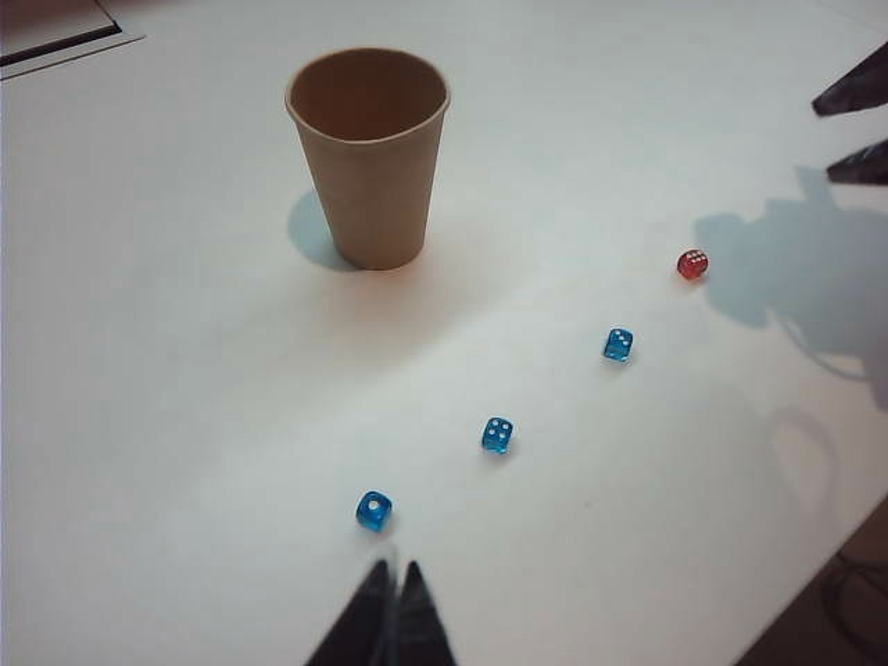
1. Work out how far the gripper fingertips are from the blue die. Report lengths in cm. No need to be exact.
17 cm
